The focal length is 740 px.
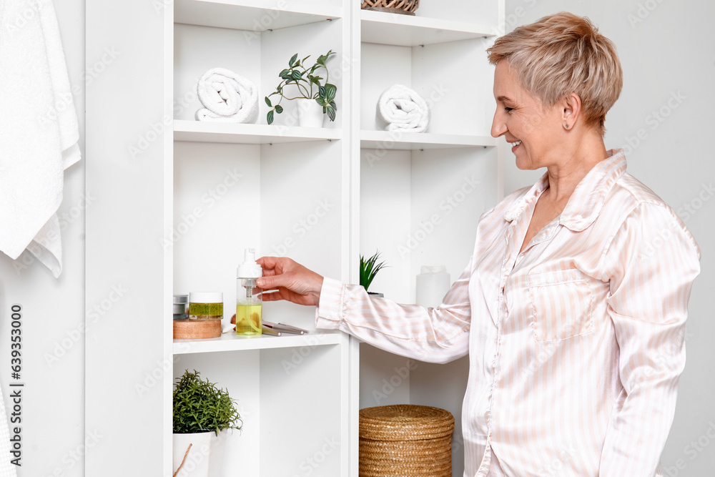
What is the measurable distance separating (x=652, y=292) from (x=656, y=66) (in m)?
0.86

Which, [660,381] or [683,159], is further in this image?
[683,159]

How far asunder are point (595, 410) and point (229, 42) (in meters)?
1.12

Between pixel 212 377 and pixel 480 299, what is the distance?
0.70m

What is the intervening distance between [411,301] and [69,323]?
865 millimetres

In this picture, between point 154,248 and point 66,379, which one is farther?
point 66,379

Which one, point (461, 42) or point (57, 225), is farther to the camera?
point (461, 42)

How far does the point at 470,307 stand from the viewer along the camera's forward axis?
150 cm

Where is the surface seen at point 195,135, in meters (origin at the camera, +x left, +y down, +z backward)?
(0.32, -0.20, -1.45)

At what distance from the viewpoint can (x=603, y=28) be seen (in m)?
1.92

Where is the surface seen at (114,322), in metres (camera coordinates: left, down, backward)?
(0.50, 0.17, -1.51)

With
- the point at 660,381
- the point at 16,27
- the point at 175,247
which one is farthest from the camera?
the point at 175,247

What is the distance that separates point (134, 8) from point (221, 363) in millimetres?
813

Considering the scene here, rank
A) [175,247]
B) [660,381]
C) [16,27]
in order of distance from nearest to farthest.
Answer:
[660,381] → [16,27] → [175,247]

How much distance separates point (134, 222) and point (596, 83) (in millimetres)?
890

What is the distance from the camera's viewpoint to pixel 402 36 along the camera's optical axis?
180 centimetres

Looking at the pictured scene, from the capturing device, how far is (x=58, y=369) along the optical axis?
5.33 ft

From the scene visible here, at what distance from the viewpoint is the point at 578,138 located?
135 cm

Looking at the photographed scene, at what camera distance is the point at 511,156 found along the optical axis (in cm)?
210

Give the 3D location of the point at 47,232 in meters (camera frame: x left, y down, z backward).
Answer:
(0.63, -0.01, -1.51)

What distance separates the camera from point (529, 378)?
4.29ft

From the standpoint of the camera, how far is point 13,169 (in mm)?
1361

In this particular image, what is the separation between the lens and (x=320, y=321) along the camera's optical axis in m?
1.49
